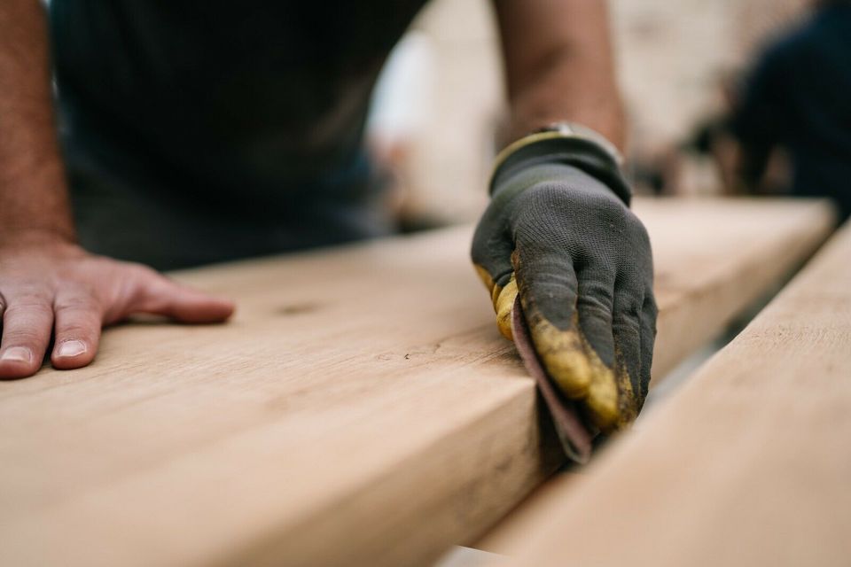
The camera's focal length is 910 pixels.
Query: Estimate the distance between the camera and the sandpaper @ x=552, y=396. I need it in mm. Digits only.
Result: 482
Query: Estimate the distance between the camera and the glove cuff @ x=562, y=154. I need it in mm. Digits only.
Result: 653
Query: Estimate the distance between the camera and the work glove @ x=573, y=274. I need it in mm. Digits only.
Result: 523
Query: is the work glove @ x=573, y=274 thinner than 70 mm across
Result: No.
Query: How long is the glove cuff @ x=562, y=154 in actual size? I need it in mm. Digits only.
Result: 86
